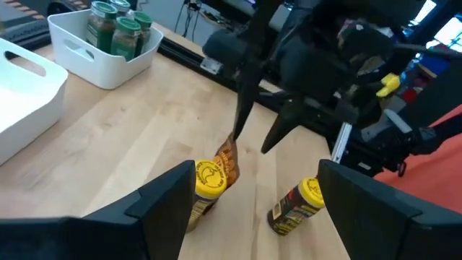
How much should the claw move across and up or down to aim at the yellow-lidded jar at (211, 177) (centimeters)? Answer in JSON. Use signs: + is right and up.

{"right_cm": -3.6, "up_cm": -8.9}

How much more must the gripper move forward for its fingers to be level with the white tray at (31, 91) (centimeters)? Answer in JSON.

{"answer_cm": 25.6}

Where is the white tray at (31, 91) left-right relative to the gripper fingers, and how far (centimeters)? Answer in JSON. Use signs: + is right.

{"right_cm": -31.8}

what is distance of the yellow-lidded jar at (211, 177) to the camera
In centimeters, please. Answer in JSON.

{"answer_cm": 27.7}

